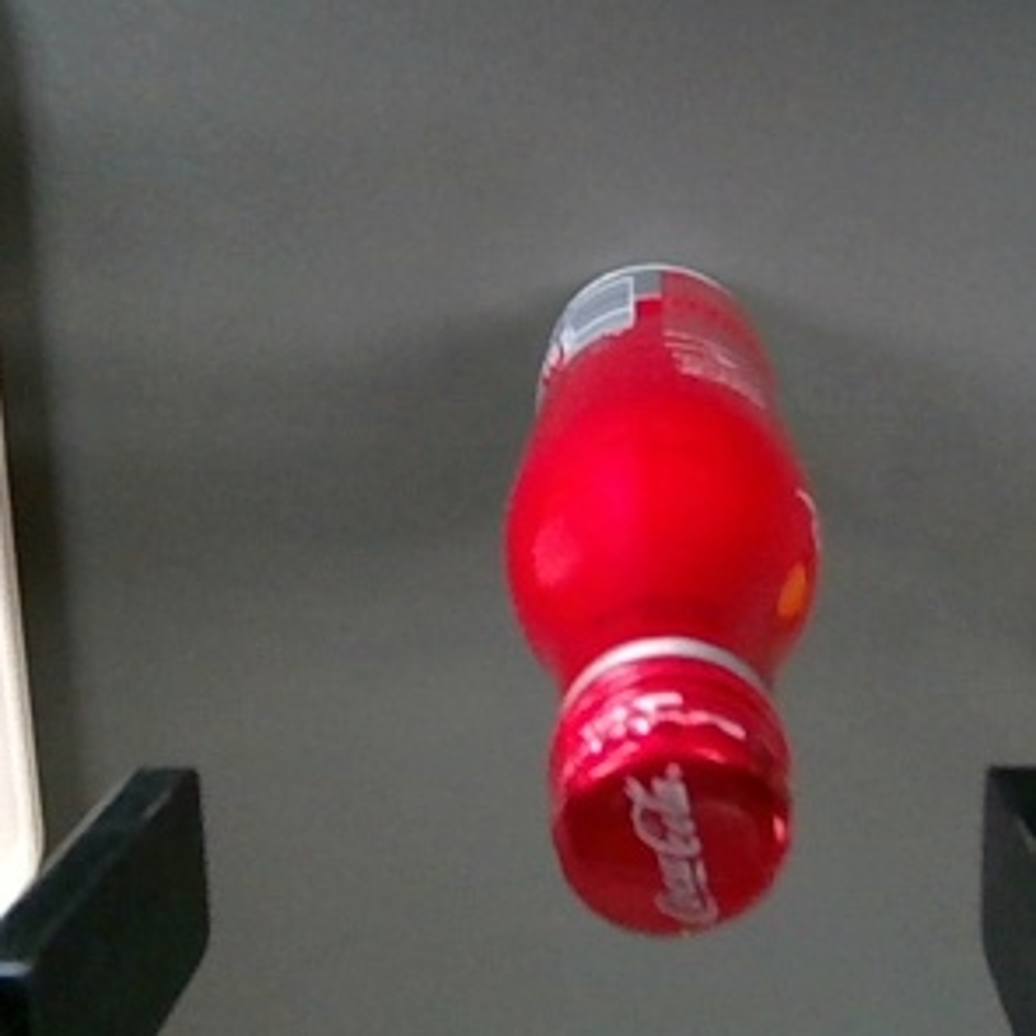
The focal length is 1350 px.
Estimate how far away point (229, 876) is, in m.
0.346
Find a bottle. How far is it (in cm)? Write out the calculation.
Location: (659, 512)
Edges: (516, 600), (810, 600)
Span in the image = 810 - 516 = 294 px
Real span: about 4.3 cm
Depth = focal length * real span / span in the image = 1350 * 4.3 / 294 = 19.7 cm
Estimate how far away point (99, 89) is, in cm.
30.3
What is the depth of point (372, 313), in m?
0.316
